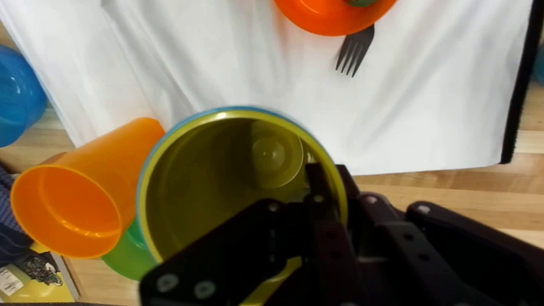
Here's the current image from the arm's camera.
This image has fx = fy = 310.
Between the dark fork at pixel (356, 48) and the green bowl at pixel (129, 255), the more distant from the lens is the green bowl.
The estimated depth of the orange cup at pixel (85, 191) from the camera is 29 cm.
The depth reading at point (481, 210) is 38 cm.
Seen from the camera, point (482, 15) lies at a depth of 29 cm.
